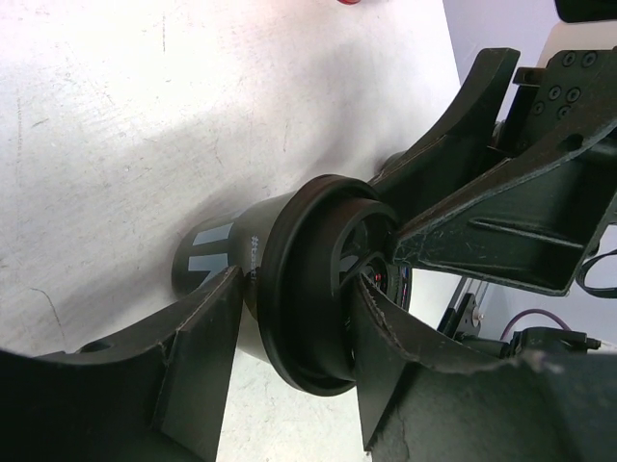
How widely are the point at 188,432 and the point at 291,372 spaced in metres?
0.053

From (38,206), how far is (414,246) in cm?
15.7

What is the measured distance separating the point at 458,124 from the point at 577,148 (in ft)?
0.201

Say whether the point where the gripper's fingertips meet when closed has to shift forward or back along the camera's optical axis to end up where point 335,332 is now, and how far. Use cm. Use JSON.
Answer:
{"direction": "back", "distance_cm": 2.4}

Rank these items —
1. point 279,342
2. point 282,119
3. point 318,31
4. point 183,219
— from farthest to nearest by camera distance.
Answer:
point 318,31
point 282,119
point 183,219
point 279,342

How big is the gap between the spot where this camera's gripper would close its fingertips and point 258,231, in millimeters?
23

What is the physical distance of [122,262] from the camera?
0.598 ft

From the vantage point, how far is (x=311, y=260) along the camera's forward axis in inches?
5.13

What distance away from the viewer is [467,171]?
0.203m

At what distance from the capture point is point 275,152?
0.850 ft

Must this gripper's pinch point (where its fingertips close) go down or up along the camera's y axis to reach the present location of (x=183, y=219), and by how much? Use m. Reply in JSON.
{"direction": "up", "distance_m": 0.026}

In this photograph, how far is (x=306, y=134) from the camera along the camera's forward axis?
28.2 cm

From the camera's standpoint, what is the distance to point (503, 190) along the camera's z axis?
15.1cm

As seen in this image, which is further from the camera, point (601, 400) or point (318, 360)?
point (318, 360)

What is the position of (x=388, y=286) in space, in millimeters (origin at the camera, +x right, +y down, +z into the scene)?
(35, 21, 160)

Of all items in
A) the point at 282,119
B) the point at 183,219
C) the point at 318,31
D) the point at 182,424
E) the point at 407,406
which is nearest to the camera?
the point at 407,406

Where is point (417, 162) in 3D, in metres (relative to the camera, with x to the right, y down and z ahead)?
(0.057, -0.038, 0.194)

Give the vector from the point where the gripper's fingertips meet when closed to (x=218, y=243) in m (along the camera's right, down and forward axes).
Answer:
(-0.035, -0.014, 0.022)

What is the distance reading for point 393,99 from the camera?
380 mm

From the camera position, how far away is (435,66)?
0.452 meters

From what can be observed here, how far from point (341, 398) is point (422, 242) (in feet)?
0.680

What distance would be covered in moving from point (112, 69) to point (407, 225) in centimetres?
15.6

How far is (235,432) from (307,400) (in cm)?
6.6

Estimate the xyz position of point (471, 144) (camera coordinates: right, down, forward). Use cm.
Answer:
(8.7, -4.8, 19.8)

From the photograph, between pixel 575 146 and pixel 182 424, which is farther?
pixel 575 146

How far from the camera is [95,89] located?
0.571ft

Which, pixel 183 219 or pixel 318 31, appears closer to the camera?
pixel 183 219
